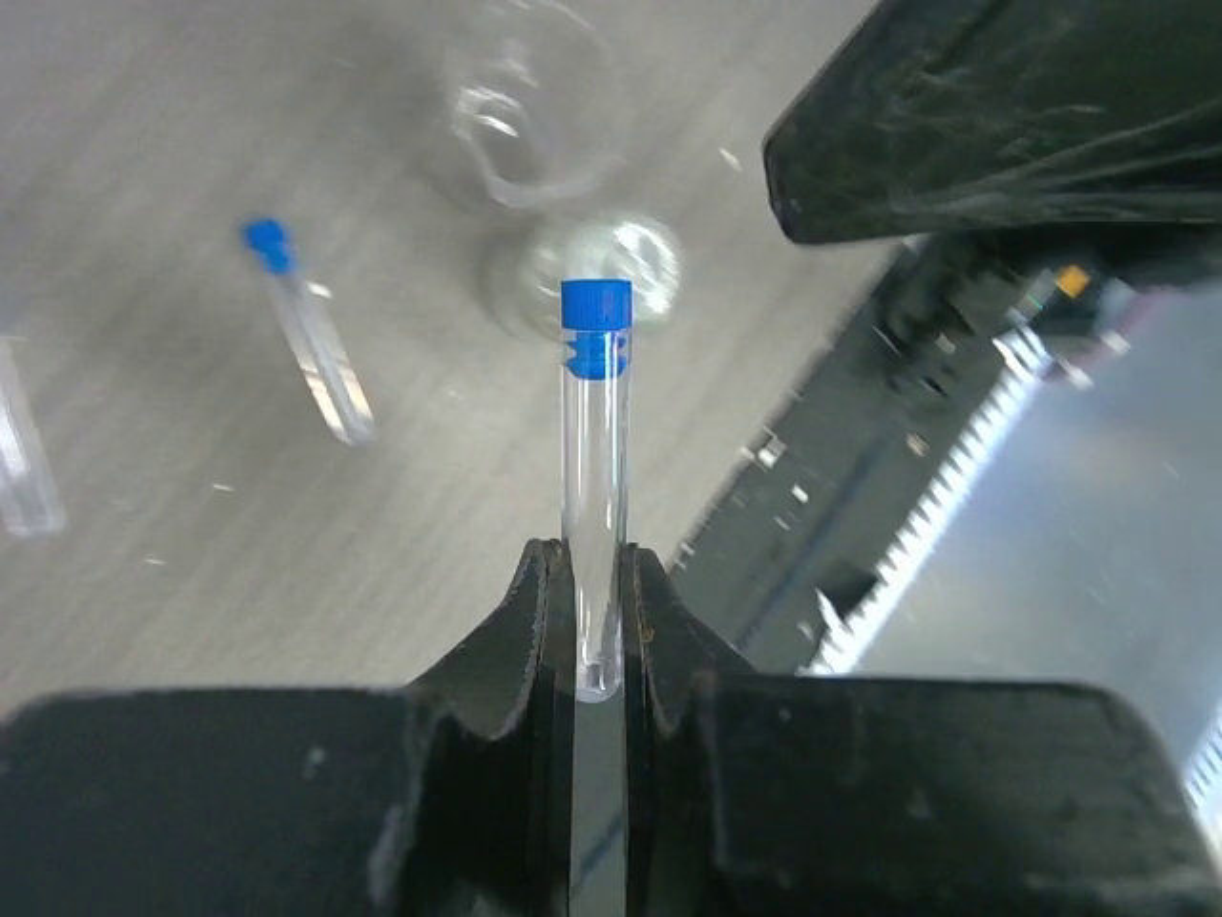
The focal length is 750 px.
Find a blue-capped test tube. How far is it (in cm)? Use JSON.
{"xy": [596, 306], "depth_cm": 12.8}
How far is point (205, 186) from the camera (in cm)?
25.7
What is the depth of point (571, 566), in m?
0.127
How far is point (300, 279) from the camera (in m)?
0.273
